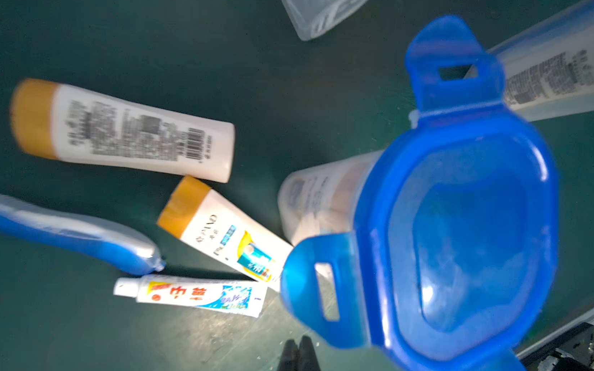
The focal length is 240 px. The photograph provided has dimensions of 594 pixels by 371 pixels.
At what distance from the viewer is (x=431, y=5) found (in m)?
0.236

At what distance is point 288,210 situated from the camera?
0.178 metres

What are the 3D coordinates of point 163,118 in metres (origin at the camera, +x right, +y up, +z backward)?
(-0.083, 0.038, -0.153)

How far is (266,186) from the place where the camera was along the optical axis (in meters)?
0.199

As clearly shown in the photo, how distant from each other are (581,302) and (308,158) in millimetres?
466

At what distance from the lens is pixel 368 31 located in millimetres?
218

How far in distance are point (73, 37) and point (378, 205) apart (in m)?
0.210

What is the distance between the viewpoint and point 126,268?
0.529ft

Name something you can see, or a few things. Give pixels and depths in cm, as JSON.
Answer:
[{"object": "bottle", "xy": [562, 76], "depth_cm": 18.0}, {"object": "blue-and-white toothbrush", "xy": [57, 233], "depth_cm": 14.8}, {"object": "toothpaste tube", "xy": [193, 295], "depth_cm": 17.1}]

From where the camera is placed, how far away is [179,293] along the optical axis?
0.550 feet

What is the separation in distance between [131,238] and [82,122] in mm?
71

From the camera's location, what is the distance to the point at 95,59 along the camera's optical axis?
164 mm

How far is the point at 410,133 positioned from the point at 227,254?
0.144 meters

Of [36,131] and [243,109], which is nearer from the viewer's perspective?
[36,131]

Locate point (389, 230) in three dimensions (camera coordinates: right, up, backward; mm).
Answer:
(26, -12, -68)

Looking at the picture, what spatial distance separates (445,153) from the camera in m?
0.071

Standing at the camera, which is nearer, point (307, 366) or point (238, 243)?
point (307, 366)

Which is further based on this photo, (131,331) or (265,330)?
(265,330)
